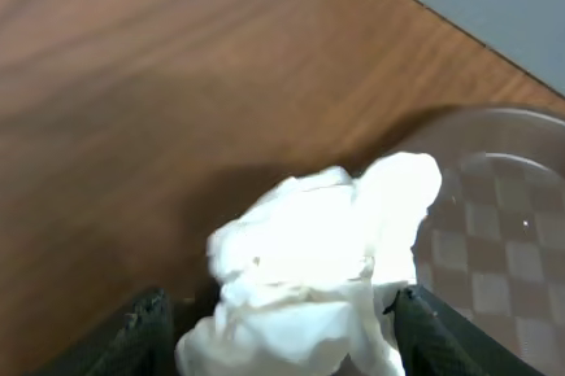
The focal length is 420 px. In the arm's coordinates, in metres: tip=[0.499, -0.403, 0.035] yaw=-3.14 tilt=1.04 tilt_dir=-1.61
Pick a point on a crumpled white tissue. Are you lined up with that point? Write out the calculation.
Crumpled white tissue: pixel (309, 263)
Spot straight below the gripper: (277, 308)
Gap right in the image ≈ 0.007 m
Gap up in the image ≈ 0.009 m
Image right, in the arm's axes = (cos(yaw), sin(yaw)) = (cos(-3.14), sin(-3.14)) = (-1.000, -0.002)
Image up, in the arm's axes = (-sin(yaw), cos(yaw)) = (0.002, -1.000)
Move = gap right × image right + gap up × image up = 0.007 × (-1.000, -0.002) + 0.009 × (0.002, -1.000) = (-0.007, -0.009) m
Goal = tip + move = (0.499, -0.403) + (-0.007, -0.009) = (0.492, -0.412) m
Length of the move = √((-0.007)² + (-0.009)²) = 0.011 m
Lined up (within 0.02 m)? 0.011 < 0.02, so yes
